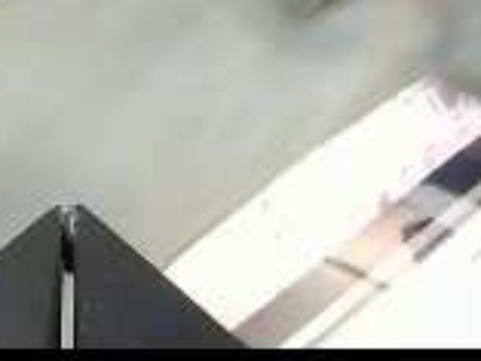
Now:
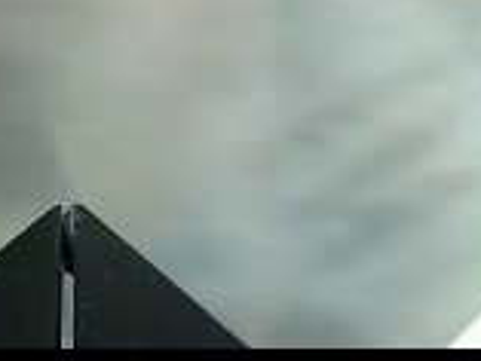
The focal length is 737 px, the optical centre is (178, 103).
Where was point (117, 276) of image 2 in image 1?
on the gripper
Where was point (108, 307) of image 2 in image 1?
on the gripper
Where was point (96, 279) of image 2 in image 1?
on the gripper
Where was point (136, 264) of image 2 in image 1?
on the gripper
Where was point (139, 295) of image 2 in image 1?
on the gripper
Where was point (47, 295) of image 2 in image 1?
on the gripper
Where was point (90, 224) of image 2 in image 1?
on the gripper
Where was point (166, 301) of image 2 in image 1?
on the gripper
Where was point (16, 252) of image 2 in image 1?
on the gripper
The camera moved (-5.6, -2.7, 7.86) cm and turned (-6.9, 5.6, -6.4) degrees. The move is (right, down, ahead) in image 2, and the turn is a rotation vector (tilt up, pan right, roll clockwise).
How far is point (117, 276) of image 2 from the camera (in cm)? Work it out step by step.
Same point in image 1: it moves with the camera, so can't triangulate
Depth by eye ≈ 12.2 cm
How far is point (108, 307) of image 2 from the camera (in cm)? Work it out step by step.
Same point in image 1: it moves with the camera, so can't triangulate
Depth by eye ≈ 11.1 cm
